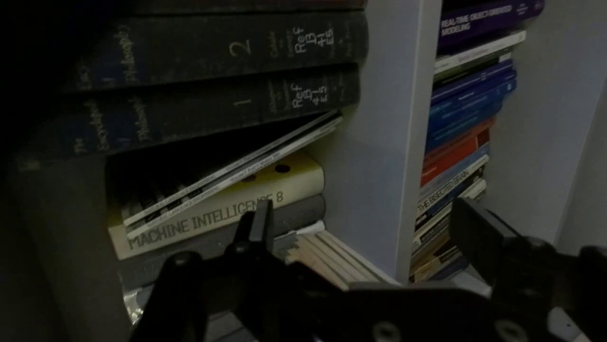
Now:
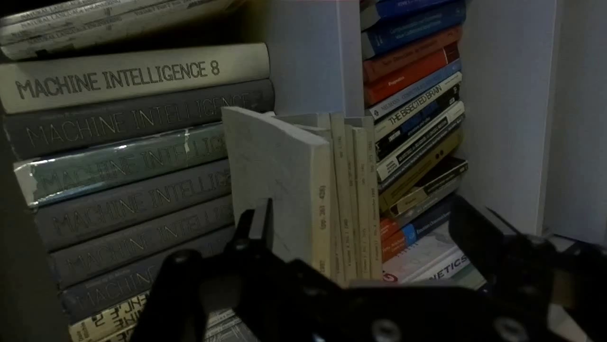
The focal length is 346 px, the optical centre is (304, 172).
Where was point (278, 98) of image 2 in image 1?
[328, 214]
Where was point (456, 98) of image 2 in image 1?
[480, 176]
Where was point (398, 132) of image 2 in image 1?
[424, 216]
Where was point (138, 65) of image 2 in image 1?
[220, 207]
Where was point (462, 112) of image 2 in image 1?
[483, 189]
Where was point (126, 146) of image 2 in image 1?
hidden
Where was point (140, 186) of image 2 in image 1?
hidden
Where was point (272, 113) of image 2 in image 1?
[321, 223]
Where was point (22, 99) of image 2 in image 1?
[131, 249]
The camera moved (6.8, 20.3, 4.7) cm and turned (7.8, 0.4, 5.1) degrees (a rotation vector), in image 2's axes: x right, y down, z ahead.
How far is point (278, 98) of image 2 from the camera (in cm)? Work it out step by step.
Same point in image 1: (328, 214)
Lens distortion: small
Corrected for the turn = (328, 214) rotated by (-7.8, -0.4, -5.1) degrees = (332, 261)
Parallax in y = 261 - 98 = 163 px
Pixels from centre = 261 - 172 = 89 px
Depth = (focal length * move down - pixels from centre * move ahead) / parallax = (346 * 20.3 - 89 * 4.7) / 163 = (7023.8 - 418.3) / 163 = 6605.5 / 163 = 40.5 cm
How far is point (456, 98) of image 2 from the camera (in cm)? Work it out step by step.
Same point in image 1: (480, 176)
Lens distortion: small
Corrected for the turn = (480, 176) rotated by (-7.8, -0.4, -5.1) degrees = (480, 208)
Parallax in y = 208 - 98 = 110 px
Pixels from centre = 208 - 172 = 36 px
Depth = (focal length * move down - pixels from centre * move ahead) / parallax = (346 * 20.3 - 36 * 4.7) / 110 = (7023.8 - 169.2) / 110 = 6854.6 / 110 = 62.3 cm
